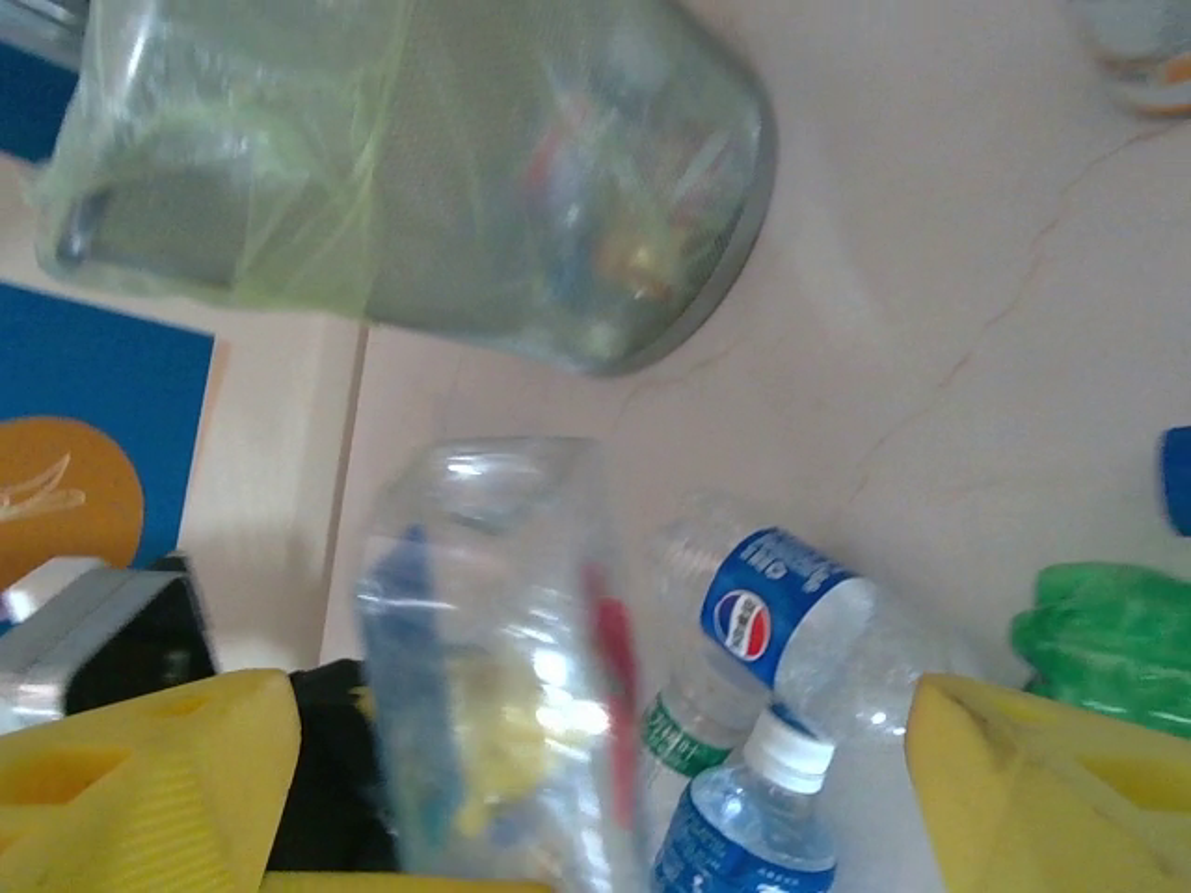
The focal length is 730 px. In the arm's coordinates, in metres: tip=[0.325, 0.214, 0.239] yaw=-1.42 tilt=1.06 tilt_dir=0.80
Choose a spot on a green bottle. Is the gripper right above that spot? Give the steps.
Green bottle: at (1106, 631)
Spot straight below the gripper: (1104, 688)
Error right in the picture ≈ 0.015 m
Error up in the picture ≈ 0.015 m
Picture right, in the arm's axes = (cos(yaw), sin(yaw)) = (cos(-1.42), sin(-1.42)) = (0.150, -0.989)
Picture up, in the arm's axes = (-sin(yaw), cos(yaw)) = (0.989, 0.150)
Move = error right × picture right + error up × picture up = 0.015 × (0.150, -0.989) + 0.015 × (0.989, 0.150) = (0.017, -0.013) m
Goal = tip + move = (0.325, 0.214) + (0.017, -0.013) = (0.342, 0.201) m
Distance to move = √(0.017² + (-0.013)²) = 0.021 m
Lined up (within 0.02 m)? 0.021 ≥ 0.02, so no
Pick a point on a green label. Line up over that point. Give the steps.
Green label: at (663, 735)
Spot straight below the gripper: (1104, 688)
Error right in the picture ≈ -0.155 m
Error up in the picture ≈ -0.022 m
Picture right, in the arm's axes = (cos(yaw), sin(yaw)) = (cos(-1.42), sin(-1.42)) = (0.150, -0.989)
Picture up, in the arm's axes = (-sin(yaw), cos(yaw)) = (0.989, 0.150)
Move = error right × picture right + error up × picture up = -0.155 × (0.150, -0.989) + (-0.022) × (0.989, 0.150) = (-0.045, 0.150) m
Goal = tip + move = (0.325, 0.214) + (-0.045, 0.150) = (0.280, 0.364) m
Distance to move = √((-0.045)² + 0.150²) = 0.157 m
Already lined up (within 0.02 m)? 0.157 ≥ 0.02, so no
